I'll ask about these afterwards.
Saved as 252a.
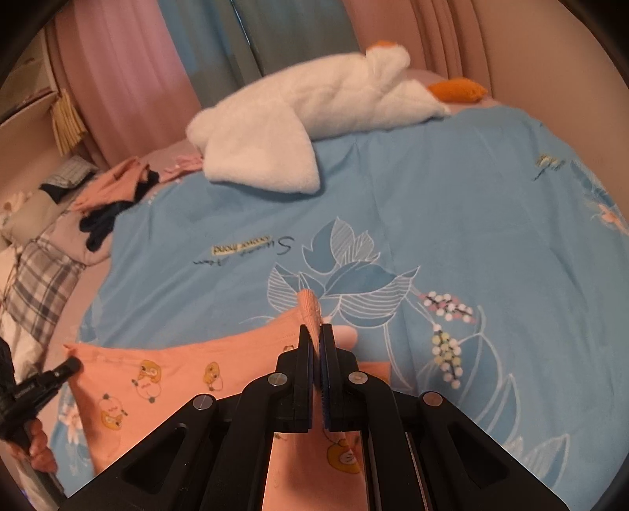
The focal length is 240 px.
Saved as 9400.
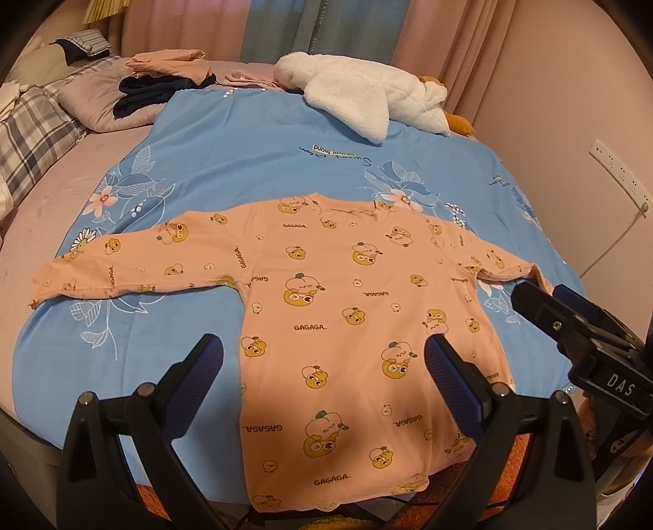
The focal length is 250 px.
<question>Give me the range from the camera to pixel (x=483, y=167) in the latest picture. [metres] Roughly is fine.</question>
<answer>0.67</answer>
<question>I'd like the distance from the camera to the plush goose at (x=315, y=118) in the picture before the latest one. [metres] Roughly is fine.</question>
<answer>0.36</answer>
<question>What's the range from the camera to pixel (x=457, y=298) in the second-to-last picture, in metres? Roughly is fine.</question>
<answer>0.21</answer>
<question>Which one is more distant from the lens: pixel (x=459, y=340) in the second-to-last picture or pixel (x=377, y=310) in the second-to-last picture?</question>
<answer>pixel (x=377, y=310) in the second-to-last picture</answer>
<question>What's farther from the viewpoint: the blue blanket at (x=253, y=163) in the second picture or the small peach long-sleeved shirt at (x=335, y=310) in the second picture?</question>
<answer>blue blanket</answer>
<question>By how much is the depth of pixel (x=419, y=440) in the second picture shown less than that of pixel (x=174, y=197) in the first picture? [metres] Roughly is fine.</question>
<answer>0.28</answer>
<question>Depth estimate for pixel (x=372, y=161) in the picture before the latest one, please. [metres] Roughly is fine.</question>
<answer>0.36</answer>
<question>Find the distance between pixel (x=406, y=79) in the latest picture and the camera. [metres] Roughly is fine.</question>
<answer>0.58</answer>
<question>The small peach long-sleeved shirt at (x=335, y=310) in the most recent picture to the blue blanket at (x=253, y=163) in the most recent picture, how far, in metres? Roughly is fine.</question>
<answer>0.33</answer>
